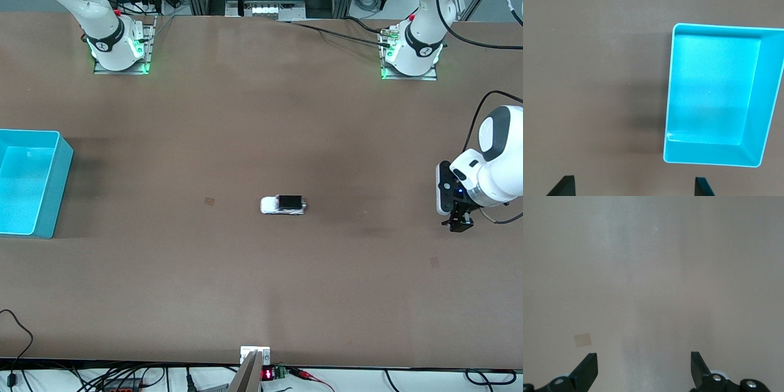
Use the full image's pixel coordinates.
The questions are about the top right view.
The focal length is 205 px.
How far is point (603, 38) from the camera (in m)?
0.517
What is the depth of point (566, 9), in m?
0.500
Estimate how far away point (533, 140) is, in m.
0.603
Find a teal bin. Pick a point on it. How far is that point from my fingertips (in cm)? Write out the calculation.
Where the fingertips would meet: at (636, 182), depth ≈ 16.4 cm
Teal bin: at (767, 102), depth ≈ 46.9 cm
Forward = object depth − fingertip depth = 46.9 − 16.4 = 30.5 cm
Right of the fingertips ≈ 28.3 cm
Down from the fingertips ≈ -7.3 cm
Distance = √(forward² + right² + down²) = √(30.5² + 28.3² + (-7.3)²) = 42.2 cm
